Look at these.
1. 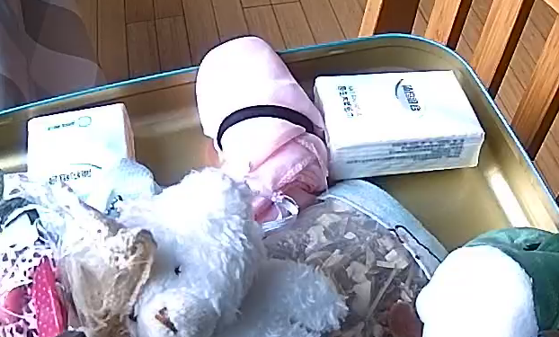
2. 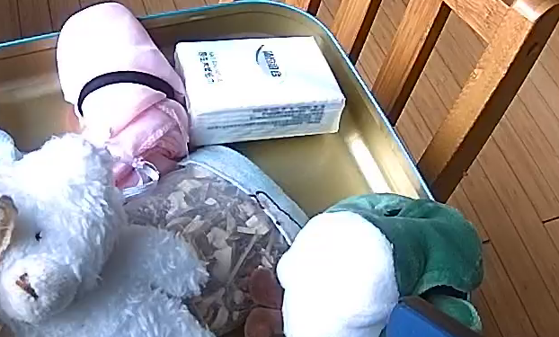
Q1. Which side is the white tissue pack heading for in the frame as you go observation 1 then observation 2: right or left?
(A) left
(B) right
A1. (A)

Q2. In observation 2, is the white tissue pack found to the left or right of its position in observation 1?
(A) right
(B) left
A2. (B)

